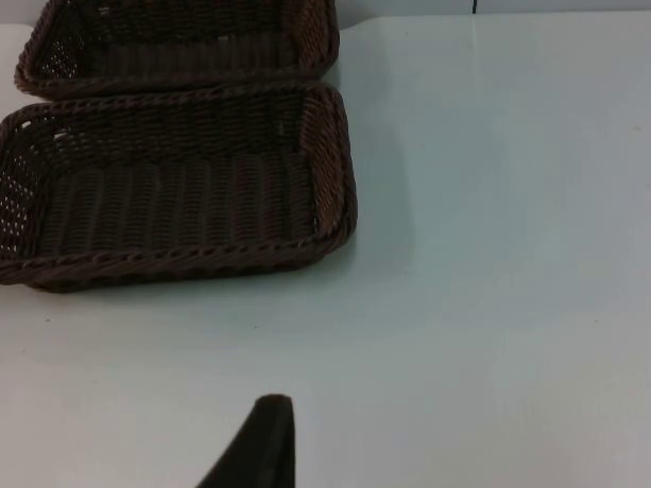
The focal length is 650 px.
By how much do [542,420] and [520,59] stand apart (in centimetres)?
40.3

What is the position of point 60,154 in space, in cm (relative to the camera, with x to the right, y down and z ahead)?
(-23.4, -7.9, 57.7)

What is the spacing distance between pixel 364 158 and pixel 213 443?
29.1 cm

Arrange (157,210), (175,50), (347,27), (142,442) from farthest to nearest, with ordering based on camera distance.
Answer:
(347,27) → (175,50) → (157,210) → (142,442)

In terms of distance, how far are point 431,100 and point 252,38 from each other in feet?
0.690

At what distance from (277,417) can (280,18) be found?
2.173 ft

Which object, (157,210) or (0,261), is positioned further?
(157,210)

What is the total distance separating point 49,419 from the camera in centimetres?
43.7

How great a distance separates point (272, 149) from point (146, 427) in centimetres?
26.9

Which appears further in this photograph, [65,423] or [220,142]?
[220,142]

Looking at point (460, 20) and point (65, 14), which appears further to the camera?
point (460, 20)

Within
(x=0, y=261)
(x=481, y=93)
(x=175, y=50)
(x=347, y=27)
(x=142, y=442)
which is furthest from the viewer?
(x=347, y=27)

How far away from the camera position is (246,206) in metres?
0.540

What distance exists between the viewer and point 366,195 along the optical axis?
55.8cm

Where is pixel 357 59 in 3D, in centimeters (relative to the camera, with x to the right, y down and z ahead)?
(3.4, -19.6, 69.6)

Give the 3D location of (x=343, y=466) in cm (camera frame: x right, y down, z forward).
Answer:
(1.1, 13.9, 40.0)

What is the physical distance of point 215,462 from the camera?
0.407 m

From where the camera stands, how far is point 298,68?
576mm

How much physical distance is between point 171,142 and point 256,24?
0.208 m

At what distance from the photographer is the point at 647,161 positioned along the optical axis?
561mm

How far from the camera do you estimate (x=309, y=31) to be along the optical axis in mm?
660

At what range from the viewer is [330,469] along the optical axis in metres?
0.400

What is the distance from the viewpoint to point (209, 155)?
0.585 meters
